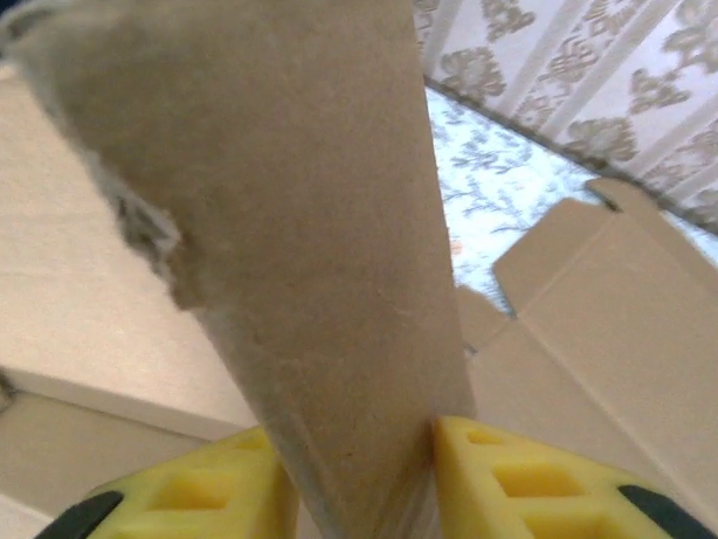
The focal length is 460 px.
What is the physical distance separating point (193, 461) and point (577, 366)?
0.379m

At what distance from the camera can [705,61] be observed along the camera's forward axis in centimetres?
33.7

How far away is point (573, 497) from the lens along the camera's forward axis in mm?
61

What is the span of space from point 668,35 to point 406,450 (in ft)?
1.280

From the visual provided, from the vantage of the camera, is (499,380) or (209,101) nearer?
(209,101)

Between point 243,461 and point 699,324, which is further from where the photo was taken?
point 699,324

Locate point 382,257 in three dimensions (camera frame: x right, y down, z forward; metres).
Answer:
(0.004, -0.002, 0.086)

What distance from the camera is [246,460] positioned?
0.073m

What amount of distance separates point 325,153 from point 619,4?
373 millimetres

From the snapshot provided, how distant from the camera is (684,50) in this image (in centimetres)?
33.8

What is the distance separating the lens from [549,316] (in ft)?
1.298

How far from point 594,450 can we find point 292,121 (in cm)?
39.4

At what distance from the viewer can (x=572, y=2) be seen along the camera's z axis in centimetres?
34.6

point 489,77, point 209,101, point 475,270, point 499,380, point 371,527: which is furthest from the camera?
point 489,77

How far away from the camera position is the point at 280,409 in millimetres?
64

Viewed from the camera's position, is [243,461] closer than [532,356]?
Yes

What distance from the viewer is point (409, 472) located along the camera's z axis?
93mm

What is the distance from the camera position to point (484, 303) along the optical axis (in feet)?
1.282

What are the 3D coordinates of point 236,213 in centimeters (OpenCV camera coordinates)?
(-1.5, -0.7, 5.8)

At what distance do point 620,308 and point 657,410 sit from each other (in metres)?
0.090

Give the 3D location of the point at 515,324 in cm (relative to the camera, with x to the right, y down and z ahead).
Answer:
(13.3, 4.7, 38.8)

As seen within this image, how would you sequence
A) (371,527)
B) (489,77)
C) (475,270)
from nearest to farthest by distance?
(371,527)
(475,270)
(489,77)

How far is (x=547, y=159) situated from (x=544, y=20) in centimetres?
13.2
